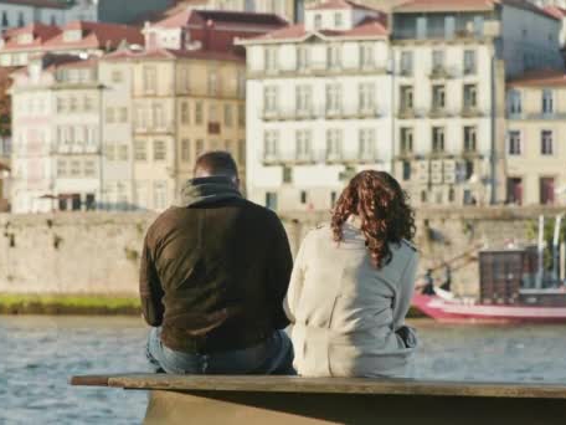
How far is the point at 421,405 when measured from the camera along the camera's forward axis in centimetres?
1075

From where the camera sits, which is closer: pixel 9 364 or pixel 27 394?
pixel 27 394

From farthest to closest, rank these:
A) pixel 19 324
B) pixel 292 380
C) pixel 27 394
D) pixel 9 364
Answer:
pixel 19 324
pixel 9 364
pixel 27 394
pixel 292 380

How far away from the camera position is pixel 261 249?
11.8 meters

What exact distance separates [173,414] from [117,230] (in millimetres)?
62237

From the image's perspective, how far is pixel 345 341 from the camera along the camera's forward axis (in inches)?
432

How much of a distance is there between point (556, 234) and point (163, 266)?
57.3m

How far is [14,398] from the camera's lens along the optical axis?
1541 inches

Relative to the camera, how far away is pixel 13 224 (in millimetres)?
74826

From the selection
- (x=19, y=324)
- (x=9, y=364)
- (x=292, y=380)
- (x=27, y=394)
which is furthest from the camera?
(x=19, y=324)

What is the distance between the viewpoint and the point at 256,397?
1101cm

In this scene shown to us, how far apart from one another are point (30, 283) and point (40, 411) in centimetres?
3882

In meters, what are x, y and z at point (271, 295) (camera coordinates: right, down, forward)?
(-0.06, 0.39, 11.88)

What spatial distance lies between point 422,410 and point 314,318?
66 cm

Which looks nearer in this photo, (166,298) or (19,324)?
(166,298)

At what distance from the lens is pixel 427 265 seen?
69.3 metres

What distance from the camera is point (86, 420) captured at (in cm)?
3198

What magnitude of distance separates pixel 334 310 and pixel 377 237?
393mm

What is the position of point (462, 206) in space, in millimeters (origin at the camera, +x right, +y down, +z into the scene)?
(5119, -159, 70832)

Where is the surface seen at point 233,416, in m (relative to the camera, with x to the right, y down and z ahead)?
(-0.22, 0.91, 11.10)

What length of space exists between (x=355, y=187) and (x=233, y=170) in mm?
1190

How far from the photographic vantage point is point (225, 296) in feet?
38.7

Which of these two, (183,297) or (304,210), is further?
(304,210)
